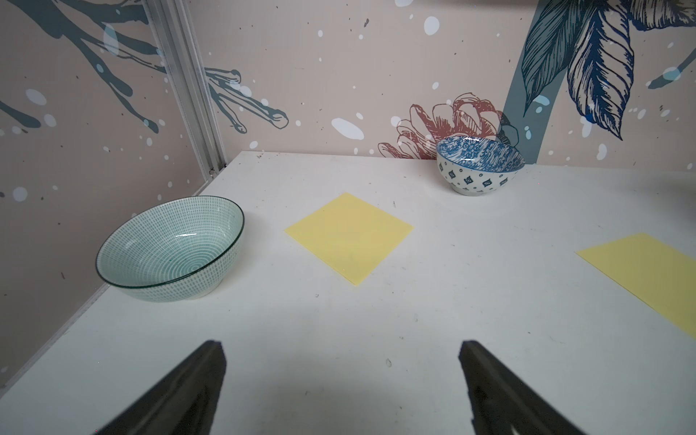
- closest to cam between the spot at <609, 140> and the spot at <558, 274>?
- The spot at <558, 274>
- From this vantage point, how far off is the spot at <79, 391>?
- 17.2 centimeters
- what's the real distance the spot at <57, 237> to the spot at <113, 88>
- 18.0 centimeters
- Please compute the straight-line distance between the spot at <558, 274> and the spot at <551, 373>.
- 11.3 centimeters
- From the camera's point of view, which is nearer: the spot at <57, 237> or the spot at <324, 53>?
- The spot at <57, 237>
